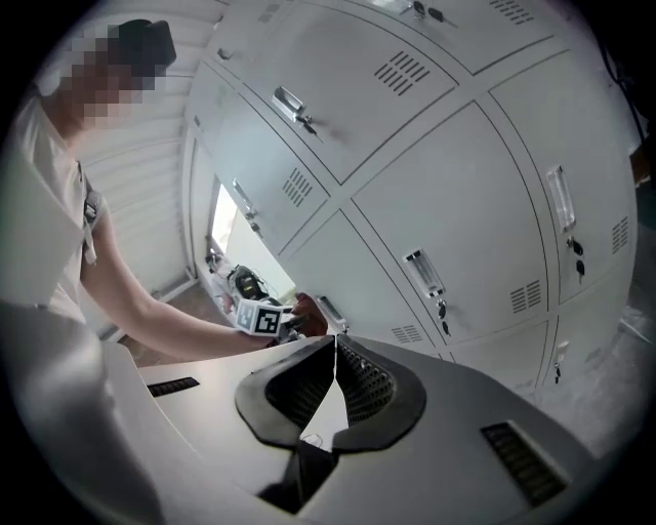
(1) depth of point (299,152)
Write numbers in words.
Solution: Twenty-seven centimetres
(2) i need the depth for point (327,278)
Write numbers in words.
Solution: Thirty-nine centimetres
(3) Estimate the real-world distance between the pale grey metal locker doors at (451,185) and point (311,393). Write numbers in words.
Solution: Twenty-nine centimetres
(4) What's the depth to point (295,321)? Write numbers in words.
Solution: Thirty-nine centimetres
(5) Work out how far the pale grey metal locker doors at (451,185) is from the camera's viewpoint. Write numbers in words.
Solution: Eighteen centimetres
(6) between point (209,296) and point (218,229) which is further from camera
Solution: Point (209,296)
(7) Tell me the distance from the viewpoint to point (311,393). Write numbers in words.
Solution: Eight centimetres
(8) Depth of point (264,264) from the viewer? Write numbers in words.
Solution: Two hundred one centimetres
